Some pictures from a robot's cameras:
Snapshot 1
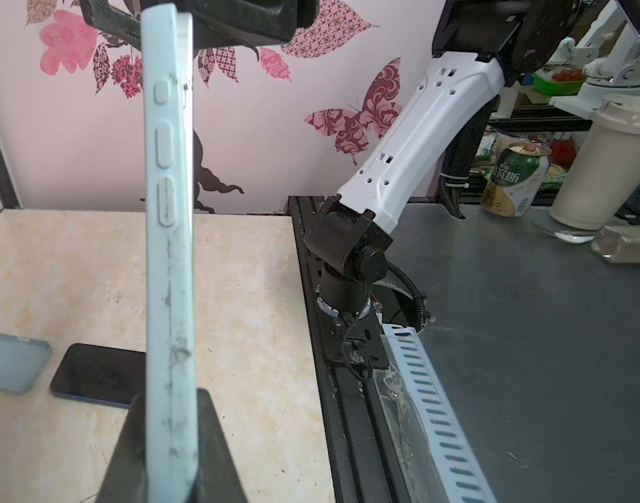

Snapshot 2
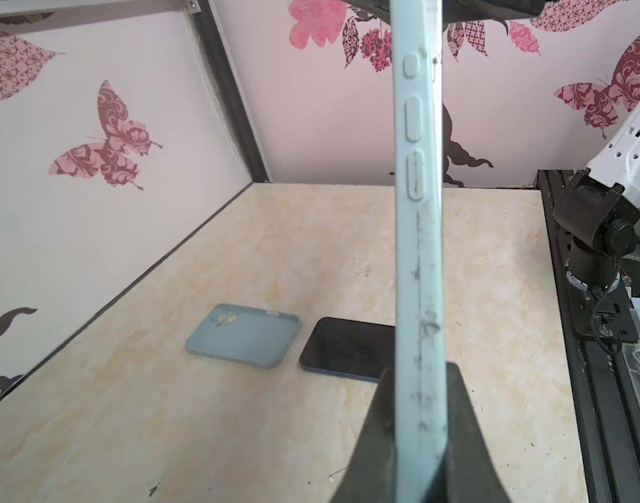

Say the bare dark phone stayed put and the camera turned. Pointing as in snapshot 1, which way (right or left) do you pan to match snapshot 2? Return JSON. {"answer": "left"}
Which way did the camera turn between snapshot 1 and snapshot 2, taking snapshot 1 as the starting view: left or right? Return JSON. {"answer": "left"}
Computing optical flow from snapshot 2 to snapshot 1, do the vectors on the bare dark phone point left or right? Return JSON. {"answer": "left"}
